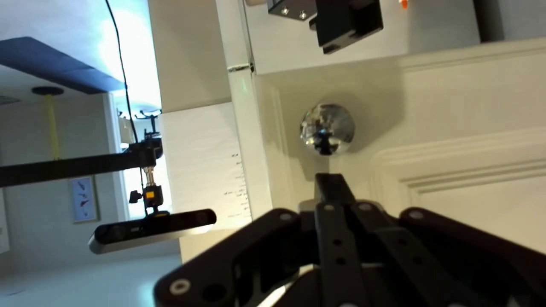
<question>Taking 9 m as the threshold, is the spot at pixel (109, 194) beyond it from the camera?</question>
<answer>nope</answer>
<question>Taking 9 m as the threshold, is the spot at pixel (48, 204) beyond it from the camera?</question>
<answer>nope</answer>
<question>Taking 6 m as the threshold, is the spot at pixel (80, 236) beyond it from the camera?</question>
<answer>nope</answer>
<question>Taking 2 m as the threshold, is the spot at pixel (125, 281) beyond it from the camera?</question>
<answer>yep</answer>
